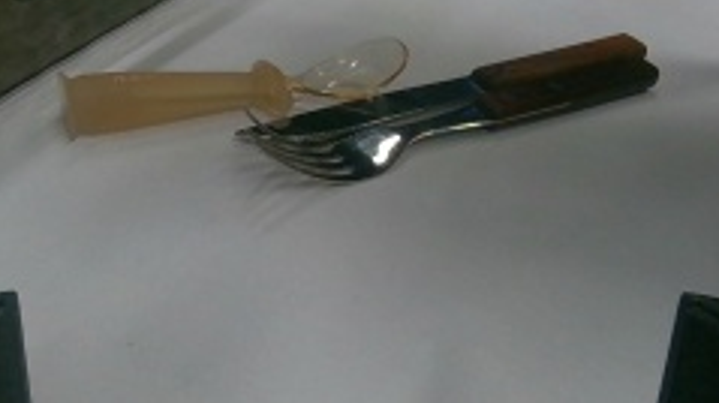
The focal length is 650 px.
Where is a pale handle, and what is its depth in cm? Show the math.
Location: (115, 100)
Edge pixels: (63, 106), (288, 89)
Span in pixels = √((288 - 63)² + (106 - 89)²) = 226 px
Physical span ≈ 7.9 cm
Distance = focal length · physical span / span in pixels = 650 · 7.9 / 226 = 22.7 cm
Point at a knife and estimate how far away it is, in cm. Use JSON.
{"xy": [413, 103], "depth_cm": 24.4}
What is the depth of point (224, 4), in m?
0.29
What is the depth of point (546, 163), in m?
0.24
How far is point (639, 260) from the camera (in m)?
0.21
